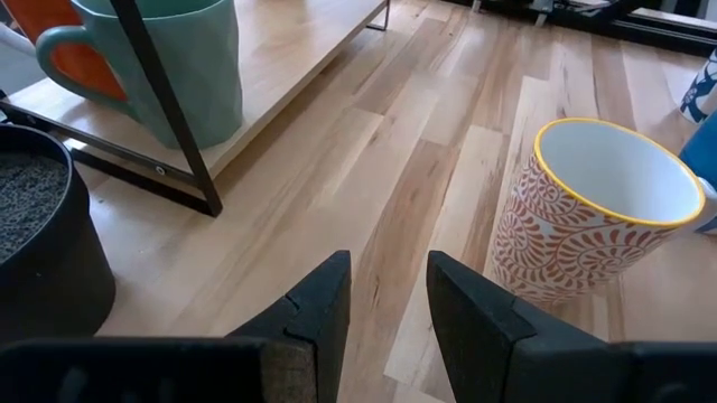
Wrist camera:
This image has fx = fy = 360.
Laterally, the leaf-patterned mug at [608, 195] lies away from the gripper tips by 150 millimeters right.
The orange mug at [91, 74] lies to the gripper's left.
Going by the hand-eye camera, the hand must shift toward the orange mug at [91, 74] up.
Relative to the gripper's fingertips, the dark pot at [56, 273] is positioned 159 millimeters left, 36 millimeters down and 56 millimeters forward.
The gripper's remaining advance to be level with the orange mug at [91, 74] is 183 millimeters.
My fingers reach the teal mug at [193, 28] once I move 107 millimeters left, 80 millimeters up and 133 millimeters forward.
